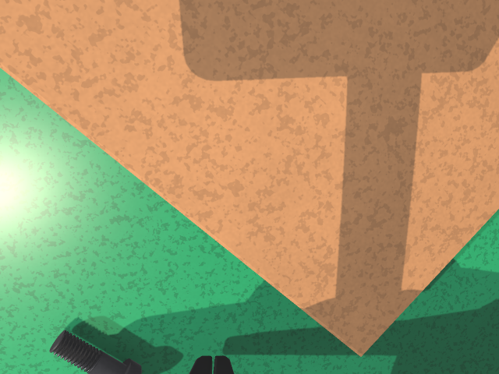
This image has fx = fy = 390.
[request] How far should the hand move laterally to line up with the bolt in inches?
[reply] 1.2 in left
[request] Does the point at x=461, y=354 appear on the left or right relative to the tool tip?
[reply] Right
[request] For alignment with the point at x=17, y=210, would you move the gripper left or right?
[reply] Left
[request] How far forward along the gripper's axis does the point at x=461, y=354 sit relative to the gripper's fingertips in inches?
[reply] 0.7 in
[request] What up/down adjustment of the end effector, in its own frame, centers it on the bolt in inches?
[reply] 0.3 in up
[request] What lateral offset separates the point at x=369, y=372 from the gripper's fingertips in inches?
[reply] 1.9 in right
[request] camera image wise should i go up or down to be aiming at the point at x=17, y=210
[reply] Up
